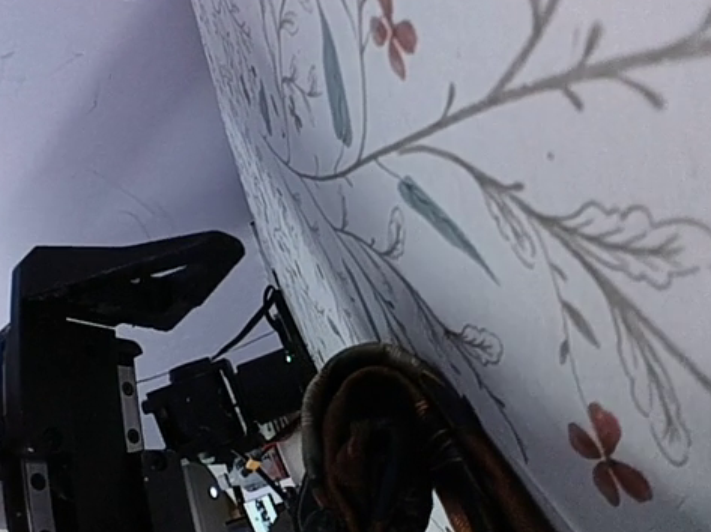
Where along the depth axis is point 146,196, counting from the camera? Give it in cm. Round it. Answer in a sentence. From the viewpoint of this photo, point 146,196 is 55 cm away.
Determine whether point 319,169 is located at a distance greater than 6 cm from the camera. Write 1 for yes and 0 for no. 1
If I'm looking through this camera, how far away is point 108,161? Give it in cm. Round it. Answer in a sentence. Relative to the camera, point 108,161 sits at a depth of 51 cm.
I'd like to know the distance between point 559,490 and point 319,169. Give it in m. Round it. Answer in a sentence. The real-world distance between point 559,490 and point 319,169 is approximately 0.11 m.
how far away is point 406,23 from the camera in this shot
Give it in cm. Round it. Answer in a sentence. Point 406,23 lies at roughly 6 cm from the camera.
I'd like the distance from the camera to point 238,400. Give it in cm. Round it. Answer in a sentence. From the lens, point 238,400 is about 45 cm away.
